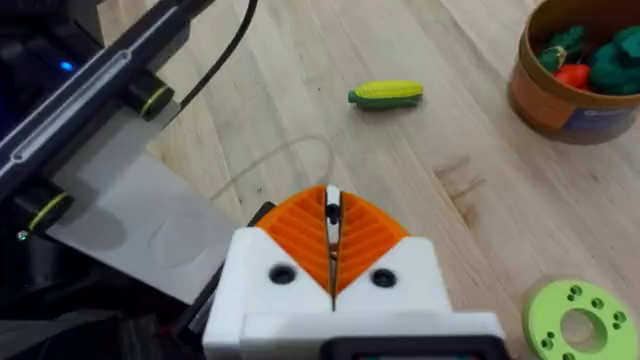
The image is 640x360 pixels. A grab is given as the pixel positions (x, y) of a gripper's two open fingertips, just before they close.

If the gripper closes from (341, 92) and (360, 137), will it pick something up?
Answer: No

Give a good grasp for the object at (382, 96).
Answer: [[377, 78], [398, 121]]

